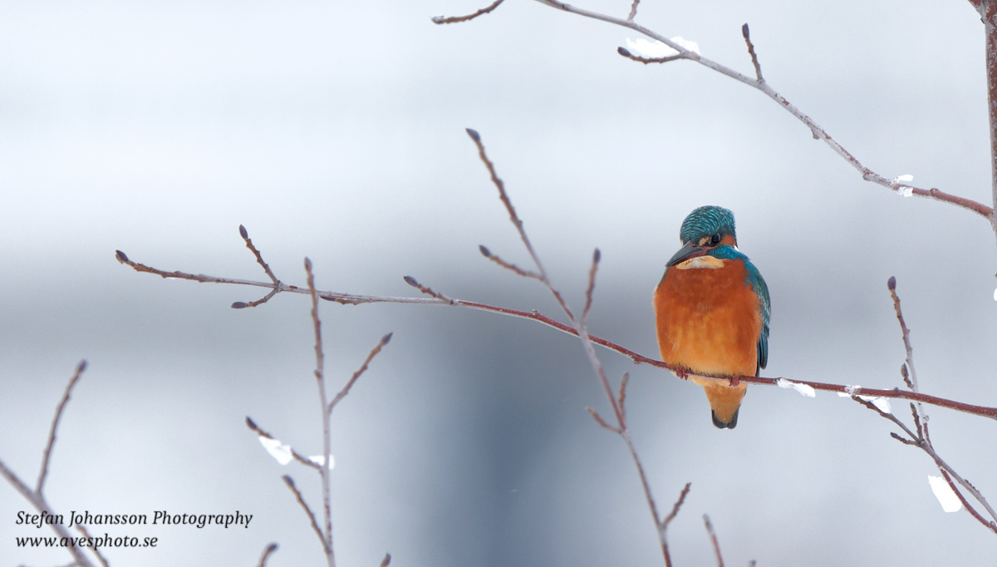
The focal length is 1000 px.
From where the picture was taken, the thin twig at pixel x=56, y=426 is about 57.4 cm away.
